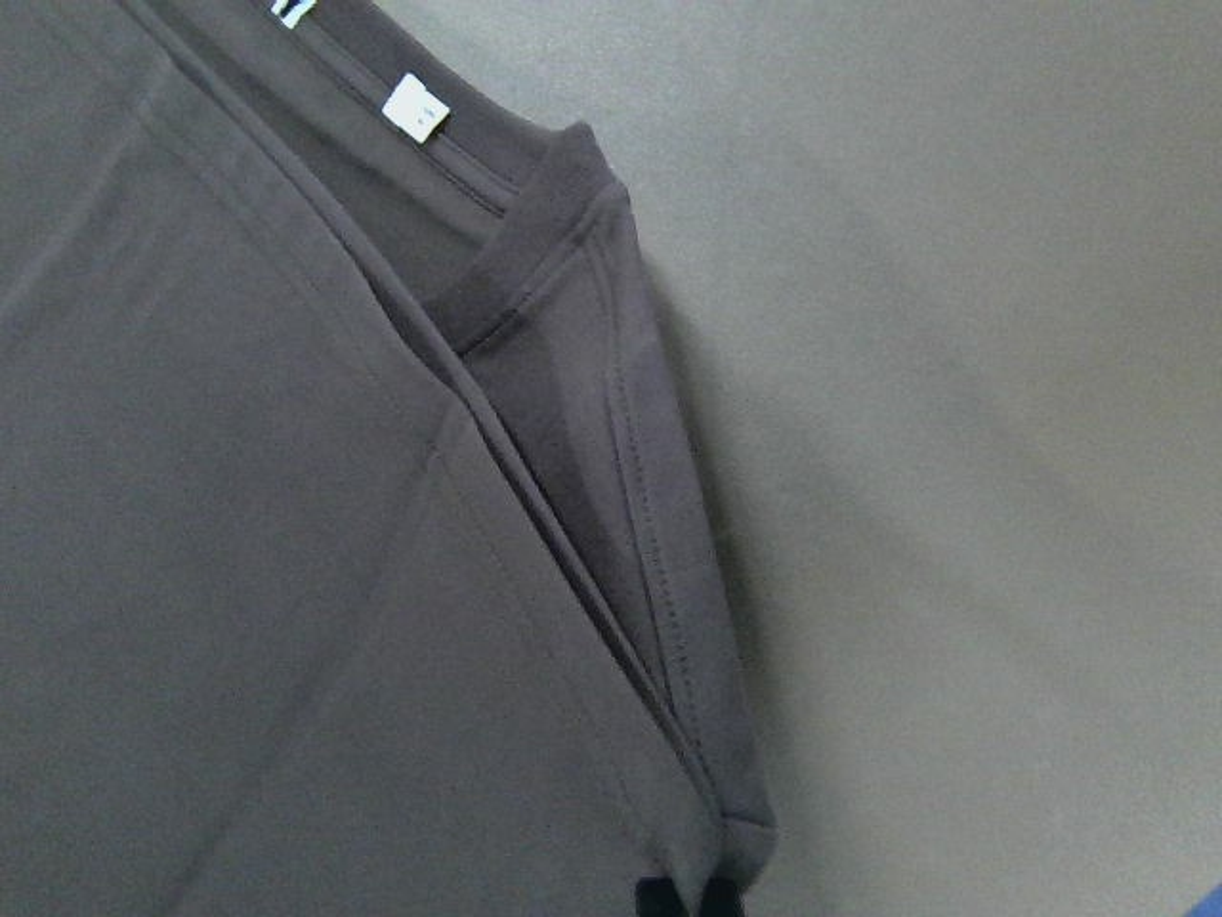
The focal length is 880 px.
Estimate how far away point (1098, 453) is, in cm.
21.5
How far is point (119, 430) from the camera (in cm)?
25.8
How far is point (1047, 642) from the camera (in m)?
0.216
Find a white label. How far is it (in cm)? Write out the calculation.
Pixel: (413, 109)
Edges: (397, 127), (429, 91)
Apparent span = sqrt((429 - 397)^2 + (127 - 91)^2) = 48 px
Physical span: about 1.3 cm
Depth = focal length * physical span / apparent span = 880 * 1.3 / 48 = 23.8 cm
